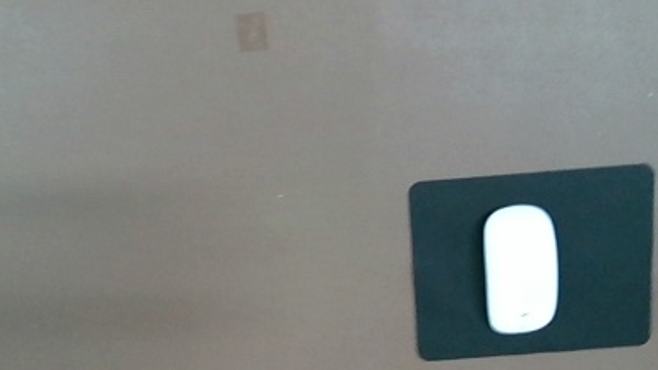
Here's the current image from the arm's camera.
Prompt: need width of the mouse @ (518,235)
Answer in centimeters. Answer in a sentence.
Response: The mouse @ (518,235) is roughly 6.2 cm across.

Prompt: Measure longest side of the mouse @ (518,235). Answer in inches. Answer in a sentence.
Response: At full length, the mouse @ (518,235) measures close to 4.5 in.

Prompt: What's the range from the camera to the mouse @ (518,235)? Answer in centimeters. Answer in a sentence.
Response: Relative to the camera, the mouse @ (518,235) sits at a depth of 56.4 cm.

